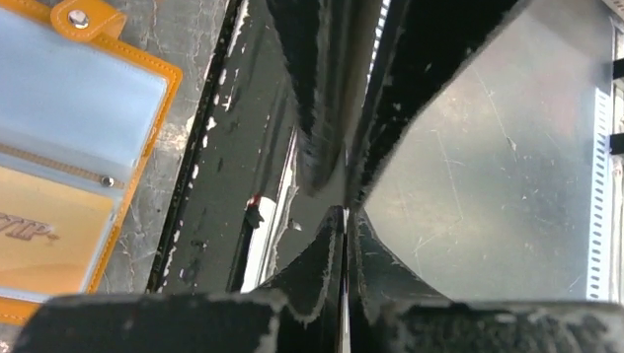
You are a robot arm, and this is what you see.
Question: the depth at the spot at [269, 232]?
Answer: 0.298 m

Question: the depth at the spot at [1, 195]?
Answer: 0.223 m

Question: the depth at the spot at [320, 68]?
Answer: 0.073 m

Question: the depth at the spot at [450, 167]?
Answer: 0.385 m

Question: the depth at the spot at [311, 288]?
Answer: 0.081 m

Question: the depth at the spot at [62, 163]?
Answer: 0.238 m

